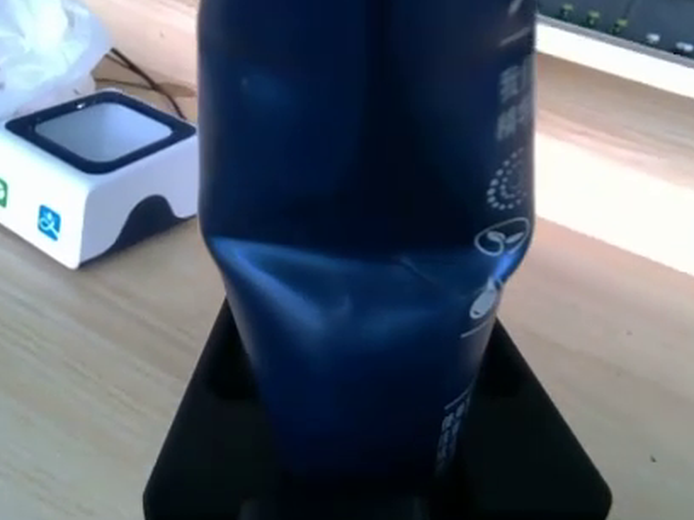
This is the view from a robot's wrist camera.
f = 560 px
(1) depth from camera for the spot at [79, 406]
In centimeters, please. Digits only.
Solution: 24.8
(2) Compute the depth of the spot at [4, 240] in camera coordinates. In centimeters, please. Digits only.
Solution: 32.3
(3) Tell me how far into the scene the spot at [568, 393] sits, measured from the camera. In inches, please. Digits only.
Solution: 13.8
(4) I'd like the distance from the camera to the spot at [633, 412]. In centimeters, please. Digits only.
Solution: 35.6
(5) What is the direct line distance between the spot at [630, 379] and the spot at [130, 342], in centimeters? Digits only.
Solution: 31.3
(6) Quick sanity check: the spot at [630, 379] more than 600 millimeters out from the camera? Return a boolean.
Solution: false
